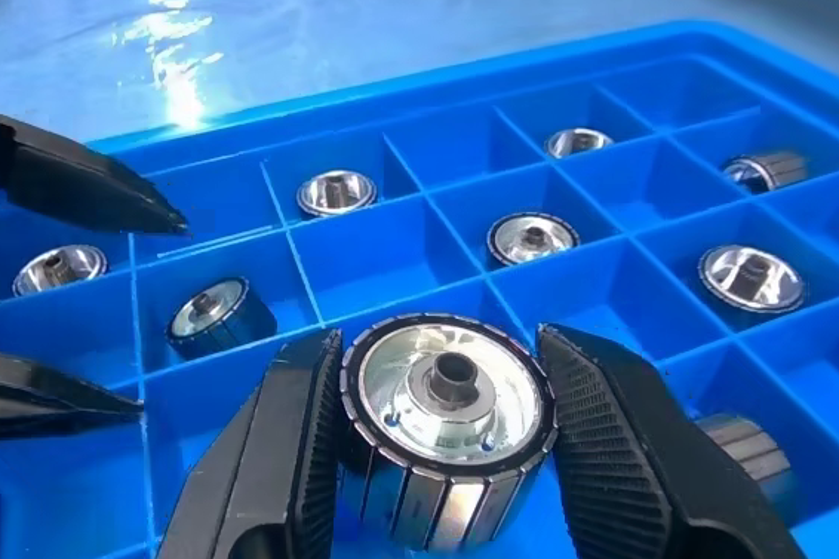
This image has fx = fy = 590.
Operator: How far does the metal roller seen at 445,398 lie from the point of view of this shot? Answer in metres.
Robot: 0.085 metres
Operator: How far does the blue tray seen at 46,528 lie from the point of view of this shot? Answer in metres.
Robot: 0.168 metres
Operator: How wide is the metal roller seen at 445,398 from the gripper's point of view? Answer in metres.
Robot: 0.031 metres
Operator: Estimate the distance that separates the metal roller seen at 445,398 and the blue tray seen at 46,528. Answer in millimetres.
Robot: 144 millimetres
